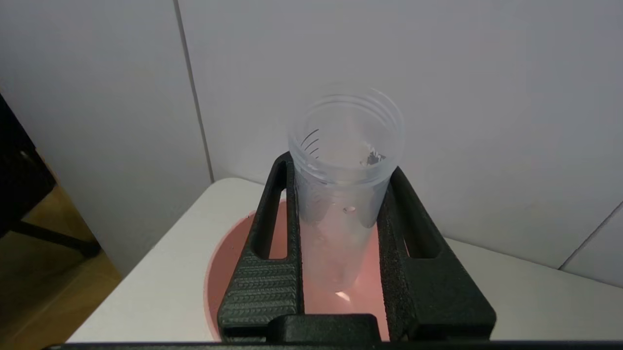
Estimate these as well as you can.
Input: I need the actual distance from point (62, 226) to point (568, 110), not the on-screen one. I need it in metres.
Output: 1.559
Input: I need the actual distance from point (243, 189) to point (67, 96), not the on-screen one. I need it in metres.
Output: 0.270
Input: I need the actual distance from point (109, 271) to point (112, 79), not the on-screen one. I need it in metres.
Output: 0.984
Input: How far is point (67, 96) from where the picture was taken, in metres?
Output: 0.411
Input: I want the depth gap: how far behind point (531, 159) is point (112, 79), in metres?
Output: 0.100
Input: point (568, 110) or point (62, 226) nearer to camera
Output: point (568, 110)
